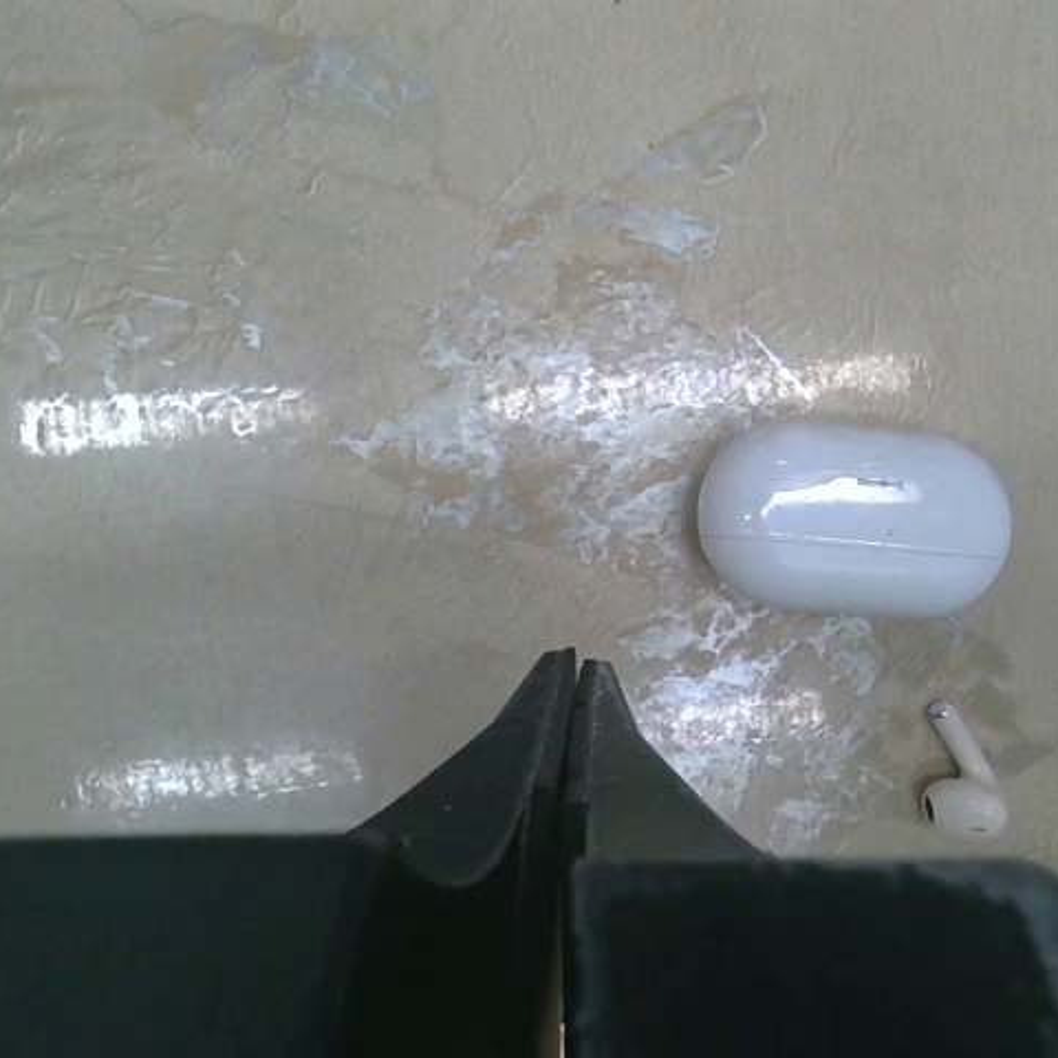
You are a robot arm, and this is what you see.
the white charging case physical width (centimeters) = 3.8
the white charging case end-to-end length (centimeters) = 6.6
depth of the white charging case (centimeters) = 17.1
